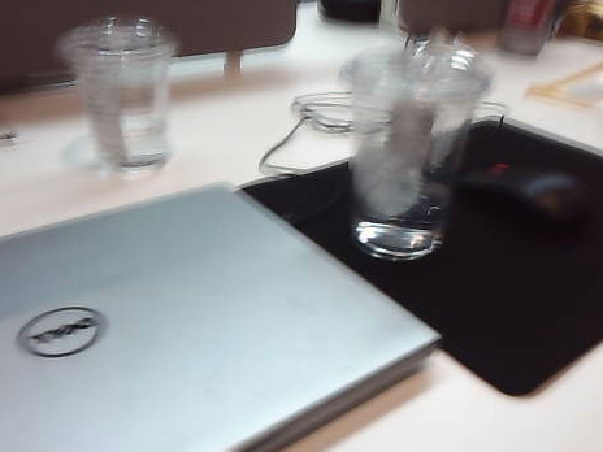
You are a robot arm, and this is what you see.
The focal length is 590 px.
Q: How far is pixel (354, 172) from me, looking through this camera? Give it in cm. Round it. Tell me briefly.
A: I'd say 40 centimeters.
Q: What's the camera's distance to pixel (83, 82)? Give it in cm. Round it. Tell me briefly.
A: I'd say 48 centimeters.
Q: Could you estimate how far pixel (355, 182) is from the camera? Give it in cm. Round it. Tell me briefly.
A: Its depth is about 41 centimeters.
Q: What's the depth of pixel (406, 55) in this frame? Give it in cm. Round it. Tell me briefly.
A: It's roughly 41 centimeters from the lens.
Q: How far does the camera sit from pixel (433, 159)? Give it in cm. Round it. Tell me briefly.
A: The camera is 37 centimeters from pixel (433, 159).
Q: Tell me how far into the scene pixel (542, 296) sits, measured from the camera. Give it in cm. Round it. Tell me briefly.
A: It's 38 centimeters away.
